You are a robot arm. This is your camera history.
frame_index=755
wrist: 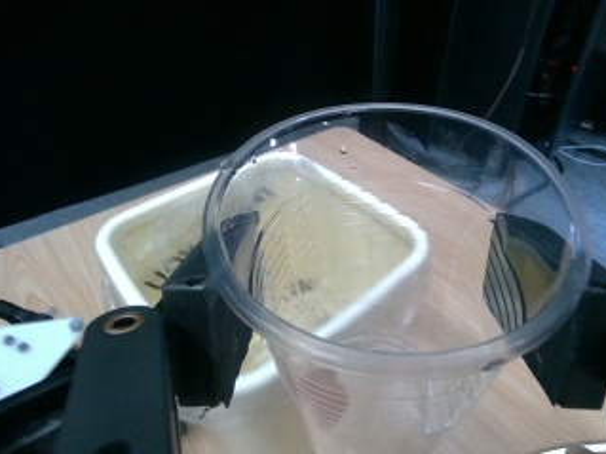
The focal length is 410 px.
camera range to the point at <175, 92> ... 1235 millimetres.
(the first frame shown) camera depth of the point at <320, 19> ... 1356 millimetres.
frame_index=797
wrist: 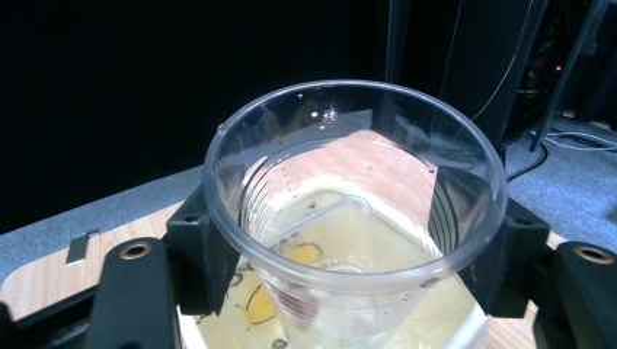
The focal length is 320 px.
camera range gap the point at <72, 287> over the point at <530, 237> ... 305 millimetres.
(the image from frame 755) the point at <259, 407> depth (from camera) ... 187 millimetres.
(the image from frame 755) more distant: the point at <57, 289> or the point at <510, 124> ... The point at <510, 124>.
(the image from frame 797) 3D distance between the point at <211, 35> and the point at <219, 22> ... 49 millimetres.
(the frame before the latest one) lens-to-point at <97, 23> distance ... 1046 millimetres.
